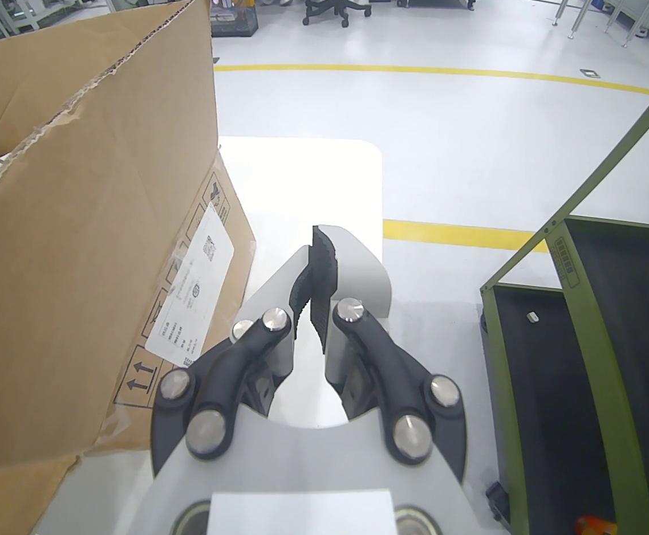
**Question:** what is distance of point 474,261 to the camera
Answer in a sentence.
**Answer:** From the viewpoint of this photo, point 474,261 is 106.6 centimeters away.

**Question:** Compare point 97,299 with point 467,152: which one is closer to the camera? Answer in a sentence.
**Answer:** Between point 97,299 and point 467,152, the one that comes first in depth is point 97,299.

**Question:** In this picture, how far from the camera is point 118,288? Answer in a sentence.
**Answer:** From the viewpoint of this photo, point 118,288 is 12.8 centimeters away.

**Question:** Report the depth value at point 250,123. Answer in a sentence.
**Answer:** The distance from the camera to point 250,123 comes out to 156.6 centimeters.

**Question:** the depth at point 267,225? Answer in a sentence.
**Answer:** From the viewpoint of this photo, point 267,225 is 39.4 centimeters away.

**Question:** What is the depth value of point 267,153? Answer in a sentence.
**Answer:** From the viewpoint of this photo, point 267,153 is 47.1 centimeters away.

